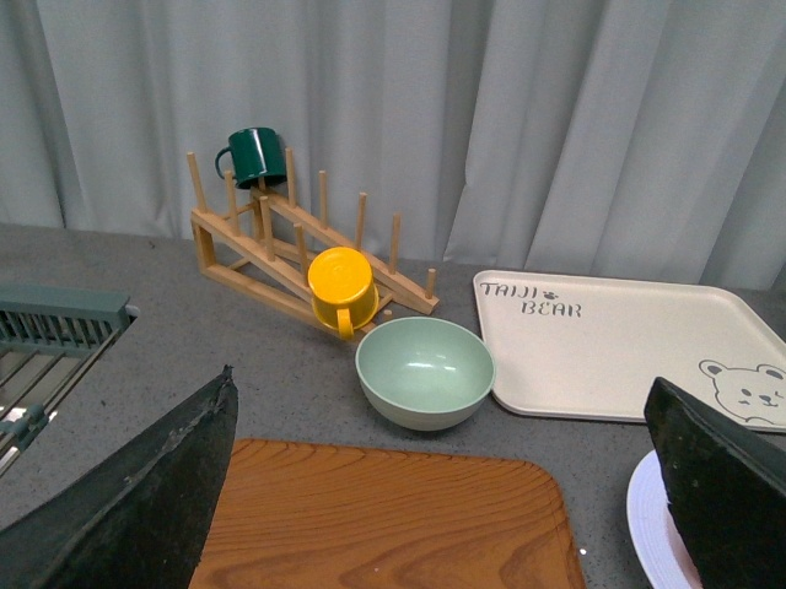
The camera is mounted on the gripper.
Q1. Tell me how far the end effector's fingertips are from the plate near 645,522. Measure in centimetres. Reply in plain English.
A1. Close to 37 cm.

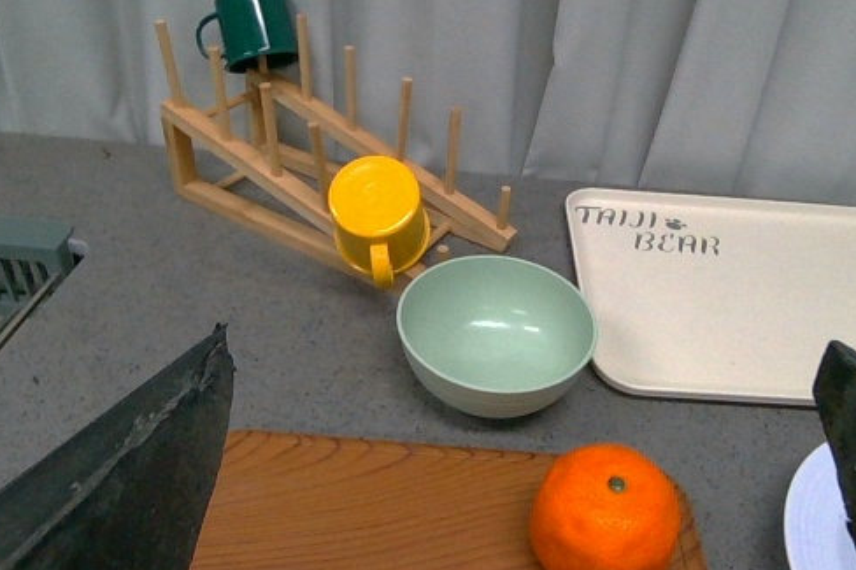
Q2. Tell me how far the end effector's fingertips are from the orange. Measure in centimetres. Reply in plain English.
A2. Close to 26 cm.

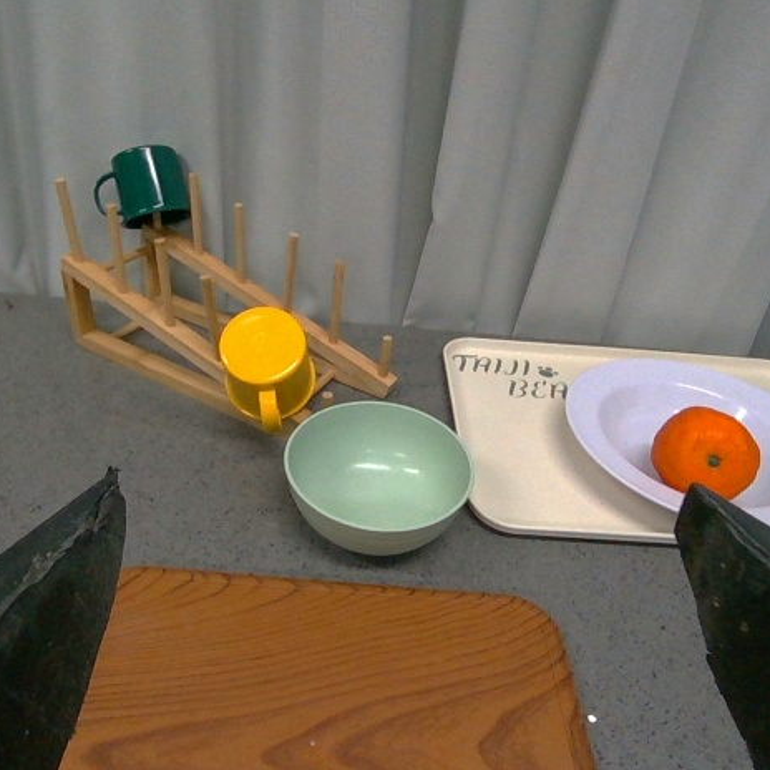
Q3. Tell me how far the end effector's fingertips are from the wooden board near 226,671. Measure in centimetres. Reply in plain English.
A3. Close to 33 cm.

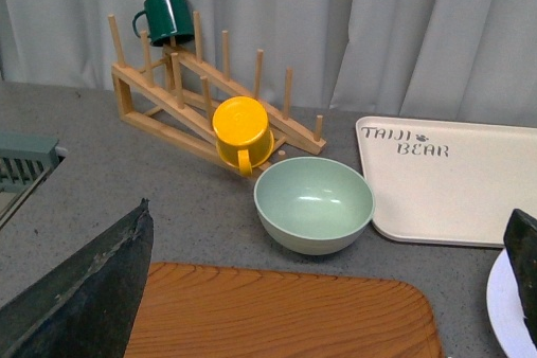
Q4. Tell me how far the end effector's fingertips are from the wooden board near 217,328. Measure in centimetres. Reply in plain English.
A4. Close to 33 cm.

